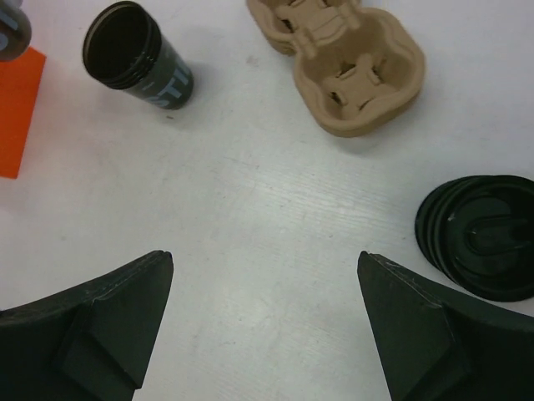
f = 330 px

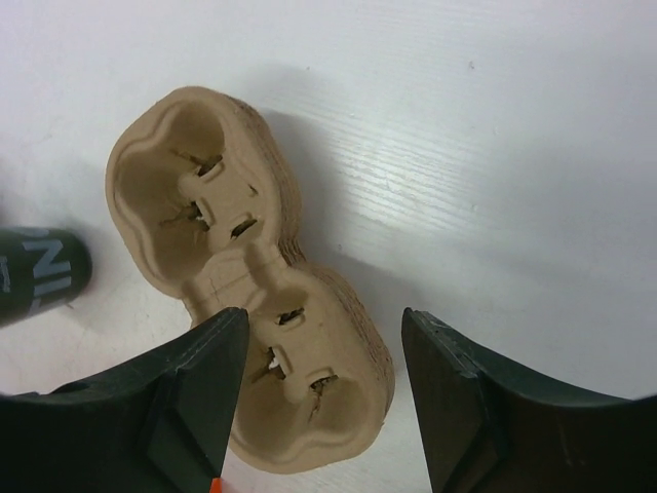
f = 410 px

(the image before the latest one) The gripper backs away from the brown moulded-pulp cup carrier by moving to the left.
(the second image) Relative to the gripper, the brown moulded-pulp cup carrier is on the left.
